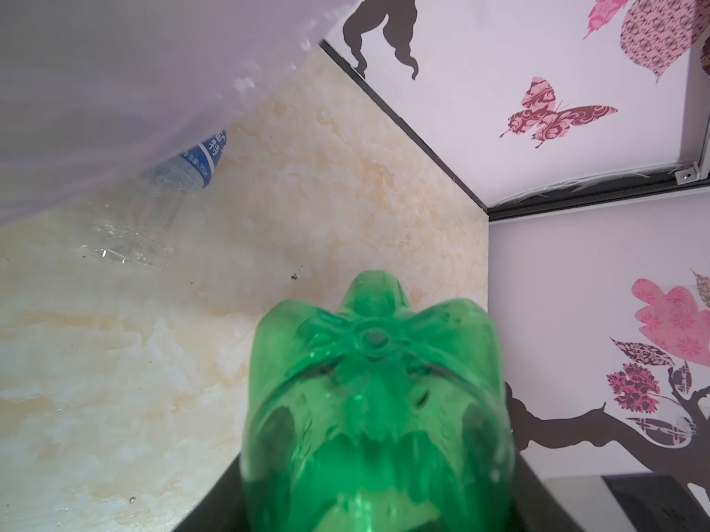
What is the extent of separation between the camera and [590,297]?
64.4cm

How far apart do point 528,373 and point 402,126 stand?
1.994 feet

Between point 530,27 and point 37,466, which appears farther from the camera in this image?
point 530,27

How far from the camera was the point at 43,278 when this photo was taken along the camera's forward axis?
0.210 meters

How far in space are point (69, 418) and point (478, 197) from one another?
0.838m

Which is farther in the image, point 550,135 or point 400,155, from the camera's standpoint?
point 550,135

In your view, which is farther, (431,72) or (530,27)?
(431,72)

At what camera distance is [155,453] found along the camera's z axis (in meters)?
0.248

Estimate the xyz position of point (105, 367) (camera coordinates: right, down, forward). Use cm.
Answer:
(-17.9, 6.8, 23.0)

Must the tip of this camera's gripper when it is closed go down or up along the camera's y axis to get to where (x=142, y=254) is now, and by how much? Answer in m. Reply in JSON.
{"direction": "up", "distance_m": 0.056}

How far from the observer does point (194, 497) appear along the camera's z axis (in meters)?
0.266

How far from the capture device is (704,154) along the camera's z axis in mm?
476

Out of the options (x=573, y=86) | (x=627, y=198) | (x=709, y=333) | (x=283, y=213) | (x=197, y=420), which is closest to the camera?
(x=197, y=420)

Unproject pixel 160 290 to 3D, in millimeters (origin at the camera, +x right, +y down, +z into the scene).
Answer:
(-158, 18, 255)

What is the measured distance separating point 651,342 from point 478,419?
2.490 feet

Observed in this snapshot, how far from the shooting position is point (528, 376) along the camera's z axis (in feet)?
2.291

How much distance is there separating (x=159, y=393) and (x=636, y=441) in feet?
2.589

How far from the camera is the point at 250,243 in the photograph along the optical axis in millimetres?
311

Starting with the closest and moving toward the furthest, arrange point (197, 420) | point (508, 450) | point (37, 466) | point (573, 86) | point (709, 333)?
point (508, 450) < point (37, 466) < point (197, 420) < point (573, 86) < point (709, 333)

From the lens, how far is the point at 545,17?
366mm

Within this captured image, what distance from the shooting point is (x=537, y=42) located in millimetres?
399

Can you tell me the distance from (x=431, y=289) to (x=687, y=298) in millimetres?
500

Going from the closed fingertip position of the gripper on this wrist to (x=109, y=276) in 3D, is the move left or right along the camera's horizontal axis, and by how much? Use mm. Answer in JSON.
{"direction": "left", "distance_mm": 187}

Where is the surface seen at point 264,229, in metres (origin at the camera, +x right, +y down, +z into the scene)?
(-0.095, -0.037, 0.322)

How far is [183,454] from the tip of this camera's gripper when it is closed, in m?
0.242

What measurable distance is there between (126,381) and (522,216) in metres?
0.860

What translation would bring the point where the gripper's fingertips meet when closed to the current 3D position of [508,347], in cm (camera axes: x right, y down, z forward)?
(38.8, 14.6, 64.7)
